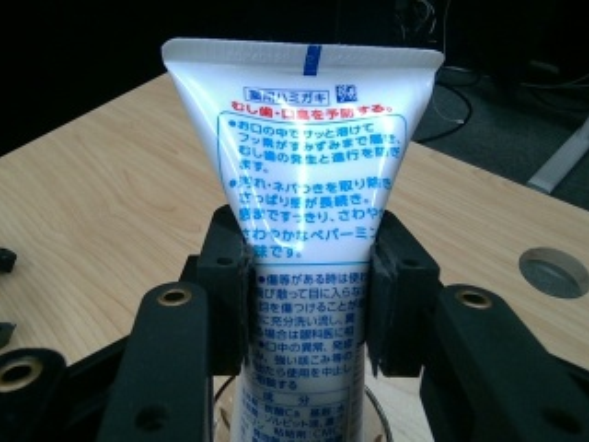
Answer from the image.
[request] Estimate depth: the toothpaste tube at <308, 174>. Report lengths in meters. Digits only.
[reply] 0.085
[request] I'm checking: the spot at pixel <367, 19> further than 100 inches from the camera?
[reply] No
